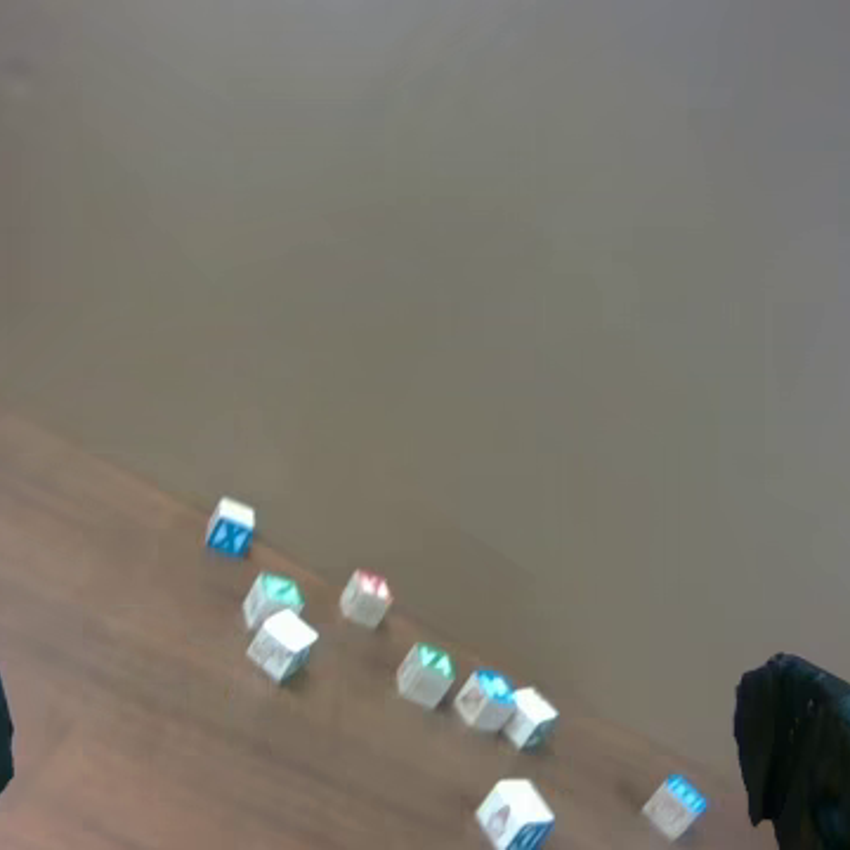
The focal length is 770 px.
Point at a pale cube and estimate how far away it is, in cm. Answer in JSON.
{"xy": [282, 641], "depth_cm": 49.6}
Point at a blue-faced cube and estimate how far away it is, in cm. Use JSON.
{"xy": [513, 815], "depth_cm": 46.1}
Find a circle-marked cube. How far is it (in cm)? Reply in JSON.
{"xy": [423, 676], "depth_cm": 56.0}
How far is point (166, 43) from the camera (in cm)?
56.2
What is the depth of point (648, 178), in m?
0.57
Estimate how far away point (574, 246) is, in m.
0.59
